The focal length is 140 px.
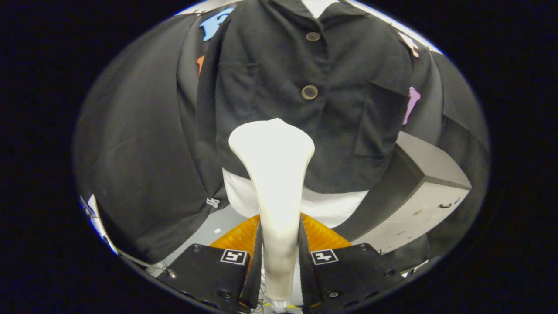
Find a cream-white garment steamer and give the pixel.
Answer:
(274, 174)

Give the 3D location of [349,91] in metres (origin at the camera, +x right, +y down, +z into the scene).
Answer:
(0.101, -0.118, 0.171)

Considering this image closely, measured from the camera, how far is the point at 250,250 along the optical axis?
7.4cm

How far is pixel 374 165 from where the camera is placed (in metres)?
0.233

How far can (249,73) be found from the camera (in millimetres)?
176

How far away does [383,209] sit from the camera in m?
0.243

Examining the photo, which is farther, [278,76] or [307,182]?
[307,182]

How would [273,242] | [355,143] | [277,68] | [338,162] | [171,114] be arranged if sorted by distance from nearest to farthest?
[273,242] → [277,68] → [355,143] → [338,162] → [171,114]

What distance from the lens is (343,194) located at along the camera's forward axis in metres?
0.285

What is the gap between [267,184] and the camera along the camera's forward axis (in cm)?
12.3

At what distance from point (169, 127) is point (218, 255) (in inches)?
35.88

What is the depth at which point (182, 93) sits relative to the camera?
23.20 inches

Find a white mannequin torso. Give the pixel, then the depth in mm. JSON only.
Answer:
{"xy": [331, 205], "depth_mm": 304}

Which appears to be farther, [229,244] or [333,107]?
[333,107]

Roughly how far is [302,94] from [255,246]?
8.40 inches

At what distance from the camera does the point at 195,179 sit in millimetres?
901

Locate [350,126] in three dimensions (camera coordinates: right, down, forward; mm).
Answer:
(108, -61, 202)

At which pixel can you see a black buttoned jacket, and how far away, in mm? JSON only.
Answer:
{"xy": [279, 87], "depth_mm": 184}

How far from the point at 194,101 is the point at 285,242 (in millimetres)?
898

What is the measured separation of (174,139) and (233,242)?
0.912 meters
